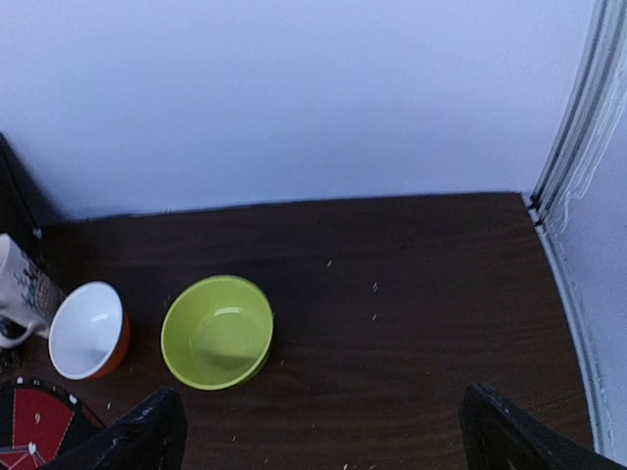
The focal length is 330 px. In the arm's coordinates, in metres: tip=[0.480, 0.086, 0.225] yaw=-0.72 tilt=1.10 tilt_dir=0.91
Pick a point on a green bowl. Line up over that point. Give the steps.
Green bowl: pixel (217, 332)
Where the gripper would land: (353, 445)
Error right in the picture ~ -0.134 m
Error up in the picture ~ 0.114 m
Picture right, in the arm's axes = (cos(yaw), sin(yaw)) = (cos(-0.72), sin(-0.72)) = (0.752, -0.659)
Picture up, in the arm's axes = (-sin(yaw), cos(yaw)) = (0.659, 0.752)
Move = error right * picture right + error up * picture up = -0.134 * (0.752, -0.659) + 0.114 * (0.659, 0.752) = (-0.026, 0.174) m
New position = tip + move = (0.480, 0.086) + (-0.026, 0.174) = (0.454, 0.260) m
Distance to move = sqrt((-0.026)**2 + 0.174**2) = 0.176 m
Lined up before the move (within 0.02 m)? 0.176 >= 0.02, so no
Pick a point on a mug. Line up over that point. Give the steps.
Mug: pixel (31, 299)
Where the gripper would land: (353, 445)
Error right in the picture ~ -0.378 m
Error up in the picture ~ 0.118 m
Picture right, in the arm's axes = (cos(yaw), sin(yaw)) = (cos(-0.72), sin(-0.72)) = (0.752, -0.659)
Picture up, in the arm's axes = (-sin(yaw), cos(yaw)) = (0.659, 0.752)
Move = error right * picture right + error up * picture up = -0.378 * (0.752, -0.659) + 0.118 * (0.659, 0.752) = (-0.206, 0.338) m
New position = tip + move = (0.480, 0.086) + (-0.206, 0.338) = (0.274, 0.424) m
Distance to move = sqrt((-0.206)**2 + 0.338**2) = 0.396 m
Lined up before the move (within 0.02 m)? 0.396 >= 0.02, so no
